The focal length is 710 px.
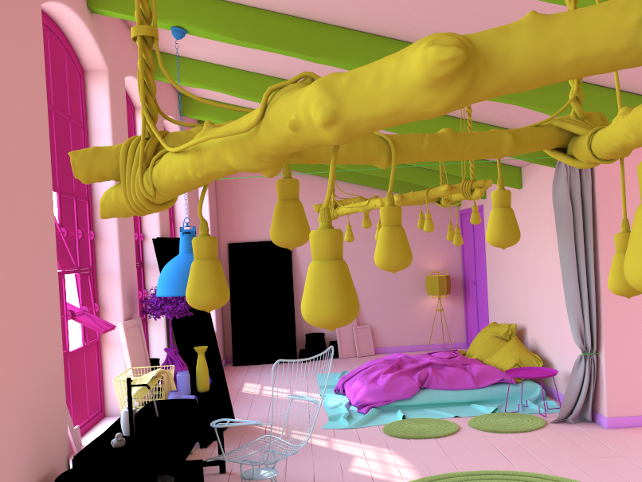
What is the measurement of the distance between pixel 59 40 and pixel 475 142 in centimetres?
421

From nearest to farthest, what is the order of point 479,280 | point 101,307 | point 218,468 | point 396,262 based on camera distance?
point 396,262
point 101,307
point 218,468
point 479,280

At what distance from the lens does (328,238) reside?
1.19m

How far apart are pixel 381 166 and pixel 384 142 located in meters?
0.07

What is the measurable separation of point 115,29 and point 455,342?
8972mm

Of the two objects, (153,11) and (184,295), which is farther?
(184,295)

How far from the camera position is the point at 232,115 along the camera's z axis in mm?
9333

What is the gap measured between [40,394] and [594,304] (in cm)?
540

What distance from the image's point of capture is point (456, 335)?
13.1m

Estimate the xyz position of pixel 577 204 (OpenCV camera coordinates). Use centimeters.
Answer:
(261, -37, 716)

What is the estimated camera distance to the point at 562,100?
5388 mm

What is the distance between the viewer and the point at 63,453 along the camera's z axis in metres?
4.16

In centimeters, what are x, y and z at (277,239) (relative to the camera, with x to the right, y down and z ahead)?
(-11, 0, 173)

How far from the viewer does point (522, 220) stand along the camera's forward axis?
31.2 ft

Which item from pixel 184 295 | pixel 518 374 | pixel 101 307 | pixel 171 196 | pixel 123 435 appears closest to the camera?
pixel 171 196

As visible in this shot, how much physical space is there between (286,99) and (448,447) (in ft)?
20.1

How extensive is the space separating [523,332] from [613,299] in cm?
266

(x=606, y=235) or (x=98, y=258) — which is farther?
(x=606, y=235)

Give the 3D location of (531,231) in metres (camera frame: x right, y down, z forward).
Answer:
(2.74, -0.12, 9.14)

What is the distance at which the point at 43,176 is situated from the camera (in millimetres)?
4140

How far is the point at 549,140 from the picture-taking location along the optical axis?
2085 mm

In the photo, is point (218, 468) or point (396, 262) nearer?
point (396, 262)

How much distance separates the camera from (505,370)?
28.8 ft
